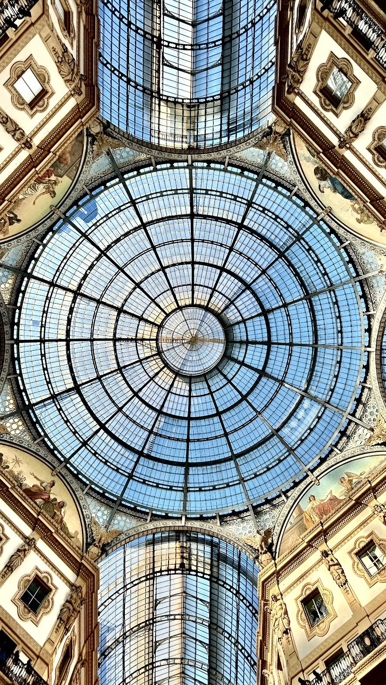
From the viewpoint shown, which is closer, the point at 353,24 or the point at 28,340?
the point at 353,24

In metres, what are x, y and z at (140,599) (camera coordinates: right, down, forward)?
(-2.93, 14.32, 28.83)

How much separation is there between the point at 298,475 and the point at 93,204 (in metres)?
16.8

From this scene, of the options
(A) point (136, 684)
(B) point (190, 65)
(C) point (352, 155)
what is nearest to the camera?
(C) point (352, 155)

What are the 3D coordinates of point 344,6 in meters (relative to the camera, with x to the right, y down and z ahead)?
(4.48, -9.96, 15.34)

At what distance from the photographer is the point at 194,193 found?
2617 centimetres

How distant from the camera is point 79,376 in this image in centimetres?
2766

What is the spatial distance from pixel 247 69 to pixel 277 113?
16.9 feet

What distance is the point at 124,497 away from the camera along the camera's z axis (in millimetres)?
27375

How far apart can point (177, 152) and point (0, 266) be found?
9.69 meters

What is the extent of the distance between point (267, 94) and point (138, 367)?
15.2 m

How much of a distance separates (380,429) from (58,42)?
1973 cm

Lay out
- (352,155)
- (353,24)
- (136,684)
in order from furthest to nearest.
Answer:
(136,684)
(352,155)
(353,24)

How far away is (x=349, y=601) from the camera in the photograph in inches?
728

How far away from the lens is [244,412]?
95.9 ft

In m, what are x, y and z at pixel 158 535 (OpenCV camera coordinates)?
(-1.82, 10.21, 27.44)

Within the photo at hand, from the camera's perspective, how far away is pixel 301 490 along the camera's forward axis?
25734 millimetres

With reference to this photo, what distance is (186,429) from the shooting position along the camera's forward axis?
29.8 metres

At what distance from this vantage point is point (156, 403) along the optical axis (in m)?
29.6

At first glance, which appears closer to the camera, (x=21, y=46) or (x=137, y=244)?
(x=21, y=46)

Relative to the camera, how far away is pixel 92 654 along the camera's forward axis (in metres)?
22.2

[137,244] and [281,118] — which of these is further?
[137,244]

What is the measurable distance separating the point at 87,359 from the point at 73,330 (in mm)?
1769
